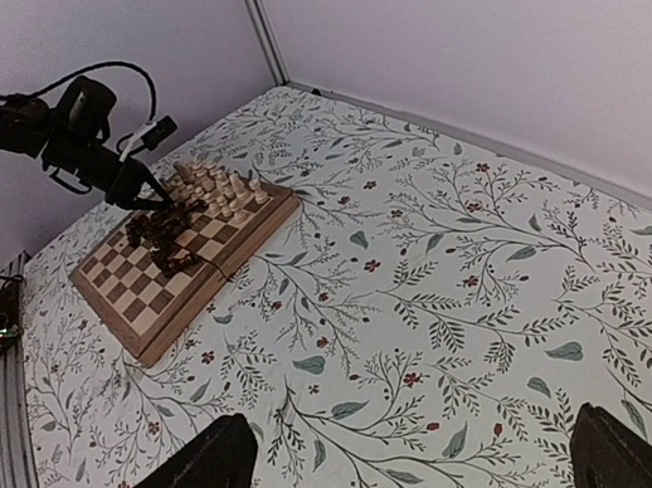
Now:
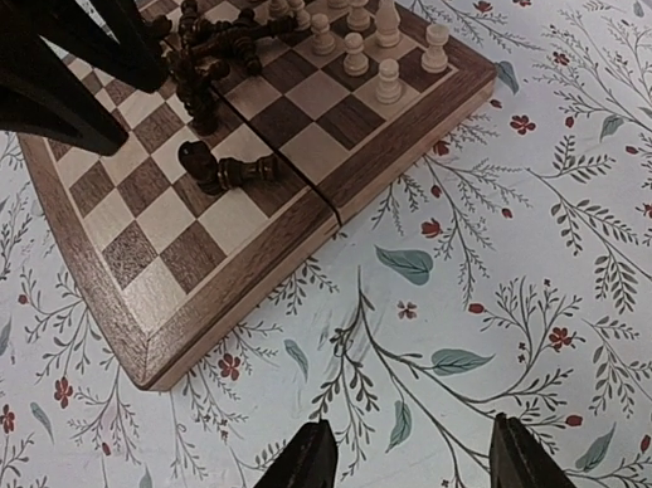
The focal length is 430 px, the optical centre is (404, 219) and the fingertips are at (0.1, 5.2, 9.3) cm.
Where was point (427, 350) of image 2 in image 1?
[328, 407]
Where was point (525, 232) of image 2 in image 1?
[378, 326]
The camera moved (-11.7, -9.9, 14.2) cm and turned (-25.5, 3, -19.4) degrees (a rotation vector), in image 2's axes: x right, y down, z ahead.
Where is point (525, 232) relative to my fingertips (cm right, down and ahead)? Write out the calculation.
Match in image 1: (378, 326)
Lens distortion: small
Without the rotation = (378, 326) rotated by (25.5, -3, 19.4) degrees = (354, 116)
Parallax in x = 354 - 525 = -171 px
Pixels from centre = 354 - 404 = -50 px
Depth = (focal length × move right - pixels from centre × move ahead) / parallax = (430 × (-11.7) - (-50) × 14.2) / (-171) = (-5031 - (-710)) / (-171) = -4321 / (-171) = 25.3 cm
Right of the camera ≈ 7.3 cm
Down from the camera ≈ 0.7 cm
From the fingertips = (right, down, depth) - fingertips = (7.3, 0.7, 25.3) - (0.1, 5.2, 9.3) = (7.2, -4.5, 16.0) cm
If I closed now, would that point be between the fingertips? no
